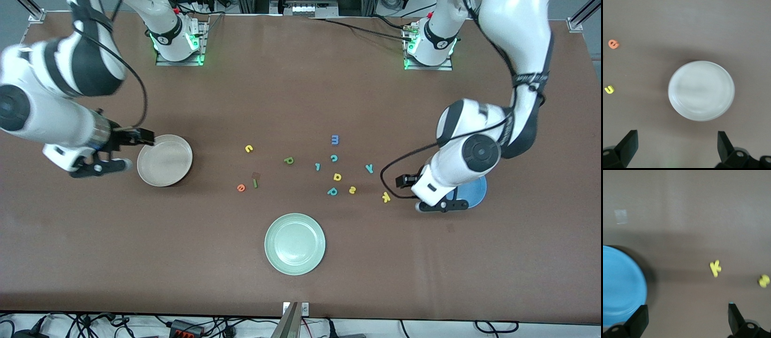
Question: Relative to my gripper, is the blue plate at column 609, row 285 on the left or the right?
Answer: left

Question: How much farther forward along the tool axis is the blue plate at column 609, row 285 than the fingertips (centimeters)? No need to be exact.
Answer: 16cm

